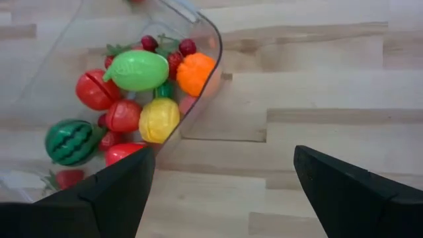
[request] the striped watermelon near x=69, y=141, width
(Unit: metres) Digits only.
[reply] 0.059
